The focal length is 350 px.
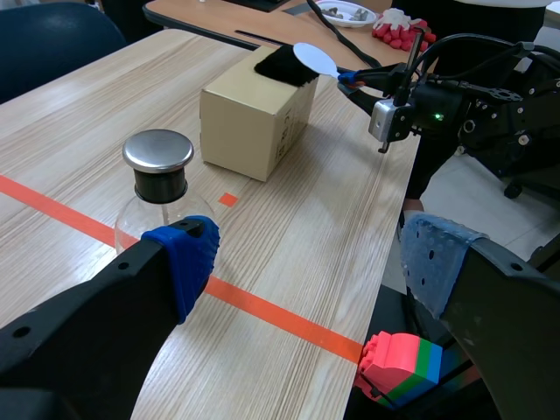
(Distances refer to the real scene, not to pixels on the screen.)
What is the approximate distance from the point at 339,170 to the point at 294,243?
6.14 inches

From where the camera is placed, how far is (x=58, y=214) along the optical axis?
0.385 metres

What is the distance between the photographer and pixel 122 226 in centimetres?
28.4

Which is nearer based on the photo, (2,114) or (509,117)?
(509,117)

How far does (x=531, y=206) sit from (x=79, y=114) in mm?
1867

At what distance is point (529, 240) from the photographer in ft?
4.825

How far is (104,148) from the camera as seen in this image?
46.8 cm

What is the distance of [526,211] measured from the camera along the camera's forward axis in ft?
5.237

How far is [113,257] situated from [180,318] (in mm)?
287

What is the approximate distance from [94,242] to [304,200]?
24.9 centimetres

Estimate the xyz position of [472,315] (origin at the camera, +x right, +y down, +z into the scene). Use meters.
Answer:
(0.052, 0.027, 0.093)

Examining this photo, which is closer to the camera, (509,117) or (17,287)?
(17,287)

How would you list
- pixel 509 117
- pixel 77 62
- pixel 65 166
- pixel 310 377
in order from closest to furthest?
pixel 310 377 → pixel 509 117 → pixel 65 166 → pixel 77 62

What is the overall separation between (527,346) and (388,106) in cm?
33.0

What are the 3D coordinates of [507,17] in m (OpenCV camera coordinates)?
(0.526, -0.469, 0.797)

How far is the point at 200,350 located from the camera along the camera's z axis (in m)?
0.307

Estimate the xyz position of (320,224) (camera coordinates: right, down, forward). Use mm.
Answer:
(47, 9, 425)

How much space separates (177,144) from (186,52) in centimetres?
53.1

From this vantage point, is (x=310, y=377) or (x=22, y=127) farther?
(x=22, y=127)

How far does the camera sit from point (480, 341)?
90mm

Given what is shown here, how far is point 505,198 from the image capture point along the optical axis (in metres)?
1.640

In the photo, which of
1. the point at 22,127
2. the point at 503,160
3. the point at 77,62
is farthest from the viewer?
the point at 77,62

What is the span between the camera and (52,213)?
0.385 m
